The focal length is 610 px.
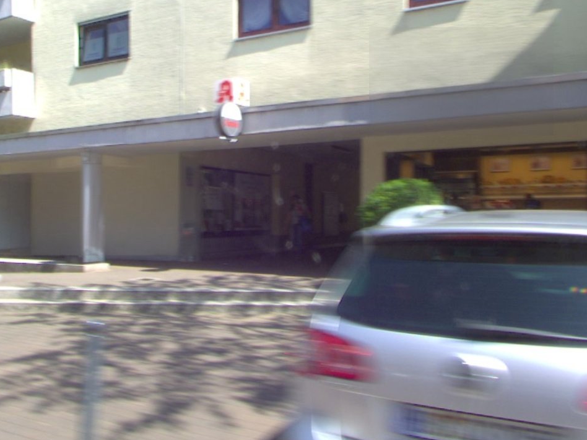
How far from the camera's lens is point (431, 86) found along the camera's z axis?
10049mm

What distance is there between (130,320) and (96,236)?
177 inches

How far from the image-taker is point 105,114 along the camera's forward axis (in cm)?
1608

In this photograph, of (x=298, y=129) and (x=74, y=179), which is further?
(x=74, y=179)

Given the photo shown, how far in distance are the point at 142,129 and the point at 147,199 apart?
3220mm

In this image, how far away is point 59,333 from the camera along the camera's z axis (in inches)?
285

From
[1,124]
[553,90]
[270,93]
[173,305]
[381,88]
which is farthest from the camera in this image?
[1,124]

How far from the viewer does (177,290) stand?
940 centimetres

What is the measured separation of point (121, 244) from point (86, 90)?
430cm

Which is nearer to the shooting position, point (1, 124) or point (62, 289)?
point (62, 289)

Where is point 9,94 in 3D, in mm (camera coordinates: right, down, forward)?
(-8156, -3473, 16689)

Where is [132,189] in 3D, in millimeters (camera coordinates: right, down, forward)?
(-4284, -774, 15768)

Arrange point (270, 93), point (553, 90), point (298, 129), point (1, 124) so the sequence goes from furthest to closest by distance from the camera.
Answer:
point (1, 124) > point (270, 93) > point (298, 129) > point (553, 90)

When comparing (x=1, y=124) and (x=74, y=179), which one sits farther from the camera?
(x=1, y=124)

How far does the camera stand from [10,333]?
23.4 feet

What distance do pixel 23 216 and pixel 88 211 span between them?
360 inches

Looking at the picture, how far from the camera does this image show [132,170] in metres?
15.8

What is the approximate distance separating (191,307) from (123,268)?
4957 millimetres

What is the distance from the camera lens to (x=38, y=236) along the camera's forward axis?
16.9m

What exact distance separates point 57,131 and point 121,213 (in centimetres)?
341

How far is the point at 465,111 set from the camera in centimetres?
984

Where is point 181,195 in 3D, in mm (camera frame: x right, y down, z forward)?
(-2830, -602, 15016)

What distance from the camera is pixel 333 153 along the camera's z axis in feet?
61.6
